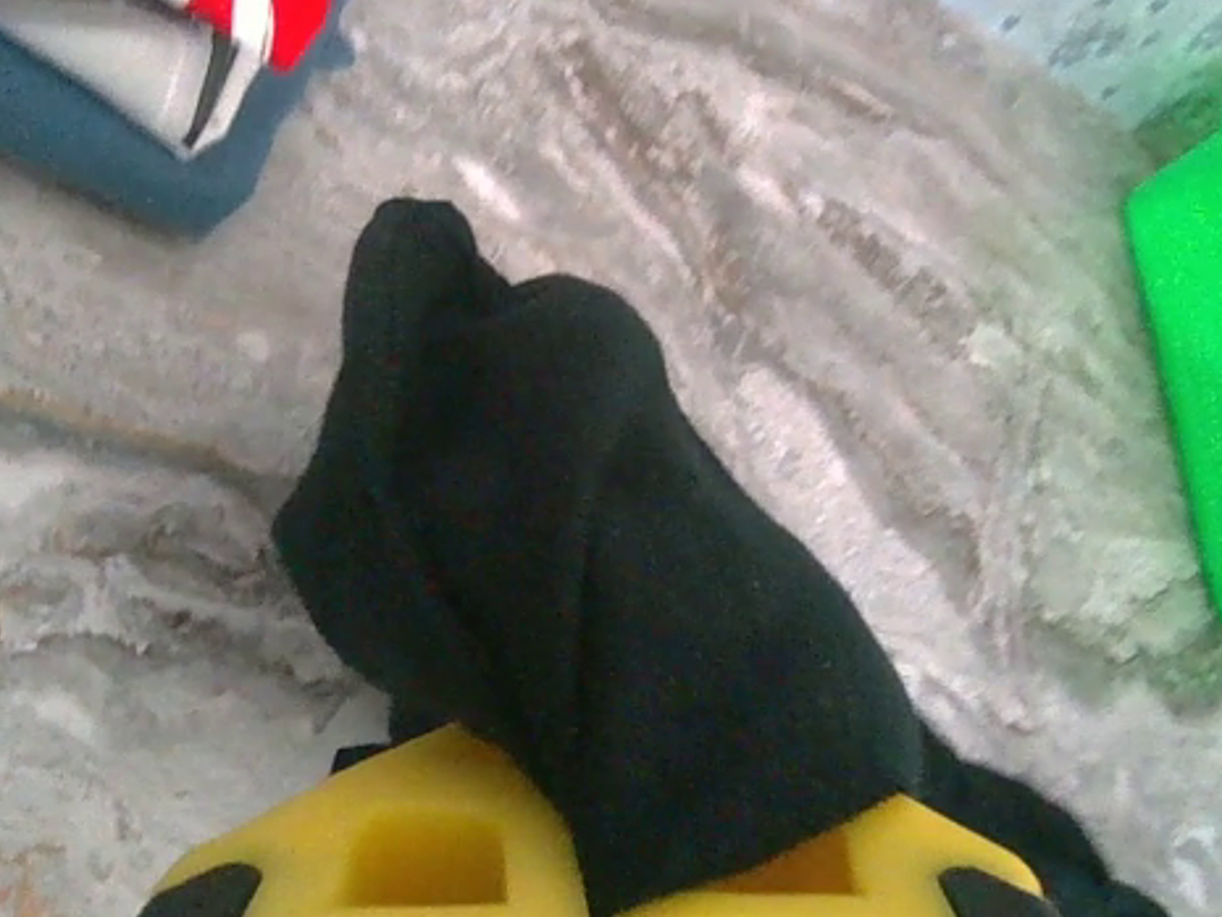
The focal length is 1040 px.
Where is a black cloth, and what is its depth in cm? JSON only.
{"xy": [519, 539], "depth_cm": 7.5}
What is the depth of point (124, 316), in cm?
29.7
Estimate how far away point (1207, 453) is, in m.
0.627
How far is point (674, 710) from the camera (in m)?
0.069
